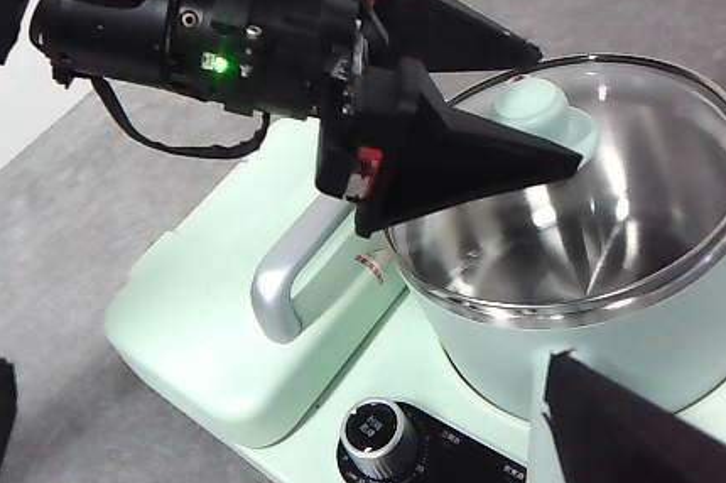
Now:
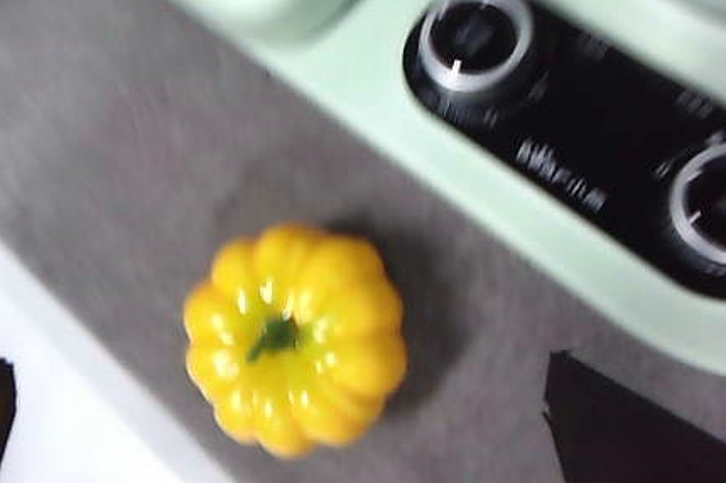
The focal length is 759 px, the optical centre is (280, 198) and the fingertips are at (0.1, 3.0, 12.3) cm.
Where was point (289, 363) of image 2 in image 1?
out of view
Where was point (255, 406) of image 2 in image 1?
out of view
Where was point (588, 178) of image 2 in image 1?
out of view
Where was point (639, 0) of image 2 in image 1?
[476, 410]
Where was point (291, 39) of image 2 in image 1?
[267, 443]
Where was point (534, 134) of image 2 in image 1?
out of view
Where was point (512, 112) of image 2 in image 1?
out of view
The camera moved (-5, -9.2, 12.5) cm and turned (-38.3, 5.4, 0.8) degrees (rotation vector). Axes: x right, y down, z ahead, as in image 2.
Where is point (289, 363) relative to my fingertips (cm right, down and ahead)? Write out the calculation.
Same point in image 1: out of view, so can't triangulate
Estimated depth ≈ 26.5 cm
Right of the camera = (x − centre x) × depth ÷ focal length = (289 − 280) × 26.5 ÷ 759 = 0.3 cm
Down from the camera = (y − centre y) × depth ÷ focal length = (363 − 198) × 26.5 ÷ 759 = 5.8 cm
Offset = (right, down, depth) − fingertips = (0.3, 5.8, 26.5) − (0.1, 3.0, 12.3) = (0.2, 2.8, 14.2) cm
Would the fingertips close on that exact spot? no
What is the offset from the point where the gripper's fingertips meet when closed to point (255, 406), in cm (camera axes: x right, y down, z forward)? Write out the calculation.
Same point in image 1: out of view, so can't triangulate
Estimated depth ≈ 26.6 cm
Right of the camera = (x − centre x) × depth ÷ focal length = (255 − 280) × 26.6 ÷ 759 = -0.9 cm
Down from the camera = (y − centre y) × depth ÷ focal length = (406 − 198) × 26.6 ÷ 759 = 7.3 cm
Offset = (right, down, depth) − fingertips = (-0.9, 7.3, 26.6) − (0.1, 3.0, 12.3) = (-1.0, 4.3, 14.3) cm
Would the fingertips close on that exact spot? no
